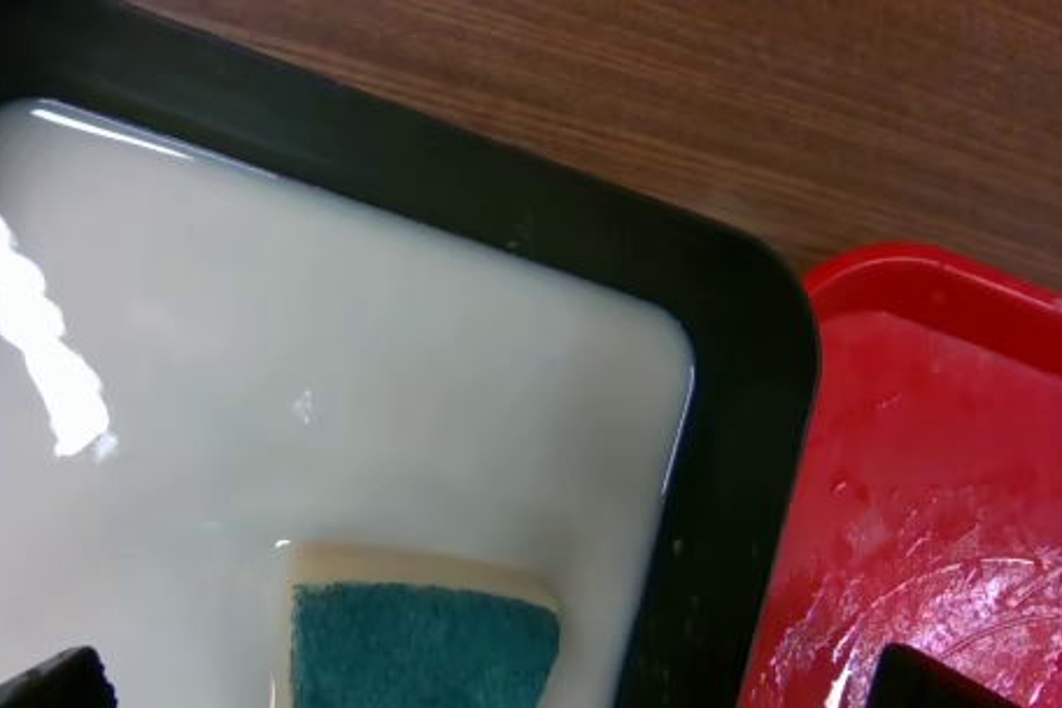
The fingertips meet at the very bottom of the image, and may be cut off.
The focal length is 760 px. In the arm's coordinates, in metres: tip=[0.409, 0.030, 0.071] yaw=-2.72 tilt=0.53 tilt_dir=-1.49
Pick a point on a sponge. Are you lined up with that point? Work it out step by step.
Sponge: pixel (422, 629)
Spot straight below the gripper: (437, 608)
Error right in the image ≈ -0.003 m
Error up in the image ≈ -0.004 m
Image right, in the arm's axes = (cos(yaw), sin(yaw)) = (cos(-2.72), sin(-2.72)) = (-0.912, -0.409)
Image up, in the arm's axes = (-sin(yaw), cos(yaw)) = (0.409, -0.912)
Move = error right × image right + error up × image up = -0.003 × (-0.912, -0.409) + (-0.004) × (0.409, -0.912) = (0.001, 0.005) m
Target = tip + move = (0.409, 0.030) + (0.001, 0.005) = (0.410, 0.035) m
Length of the move = √(0.001² + 0.005²) = 0.005 m
Lined up (within 0.02 m)? 0.005 < 0.02, so yes
